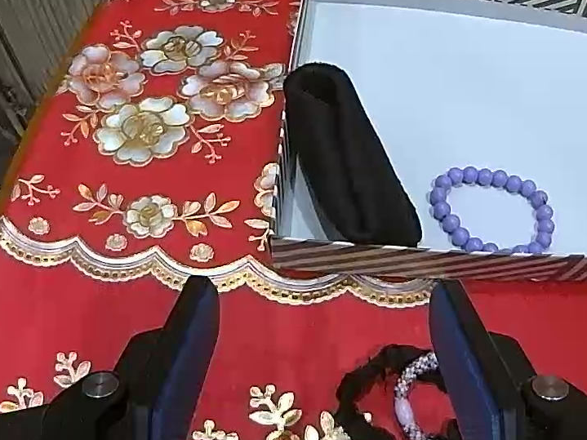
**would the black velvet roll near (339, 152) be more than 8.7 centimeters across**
No

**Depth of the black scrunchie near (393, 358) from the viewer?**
21.6 centimeters

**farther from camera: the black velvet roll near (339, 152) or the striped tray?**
The striped tray

